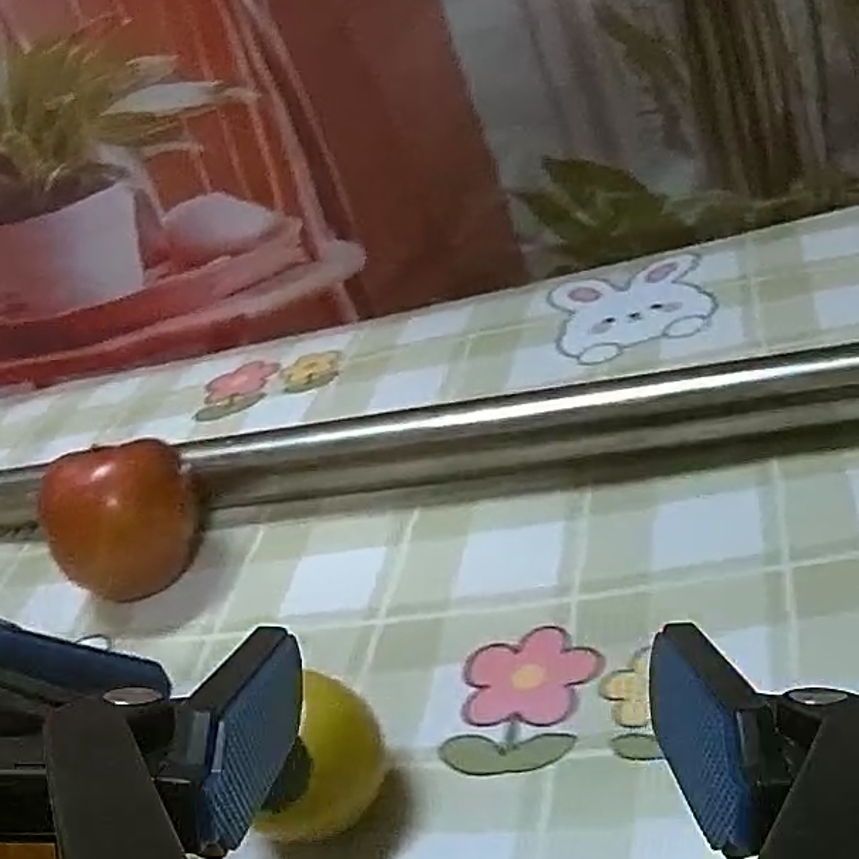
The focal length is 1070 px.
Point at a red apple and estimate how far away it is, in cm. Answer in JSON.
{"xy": [115, 512], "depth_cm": 36.4}
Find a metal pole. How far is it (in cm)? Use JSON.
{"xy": [706, 410], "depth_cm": 34.9}
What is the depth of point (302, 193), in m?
0.731
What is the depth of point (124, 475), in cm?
36.9
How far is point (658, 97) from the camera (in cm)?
66.6
